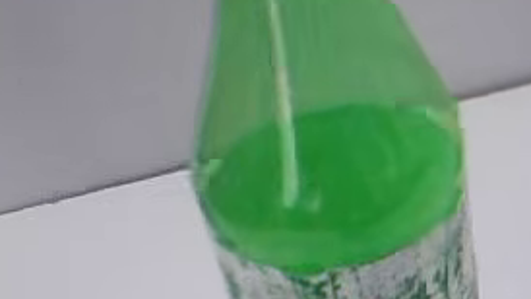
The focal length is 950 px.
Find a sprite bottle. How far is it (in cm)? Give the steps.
Location: (340, 241)
Edges: (202, 214), (466, 186)
Size in pixels = sqrt((466 - 202)**2 + (214 - 186)**2) = 265 px
Actual size ~ 6.1 cm
Distance from the camera = focal length * actual size / size in pixels = 950 * 6.1 / 265 = 21.9 cm
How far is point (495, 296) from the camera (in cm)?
40.9
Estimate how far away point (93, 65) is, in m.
0.46
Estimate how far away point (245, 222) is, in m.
0.21
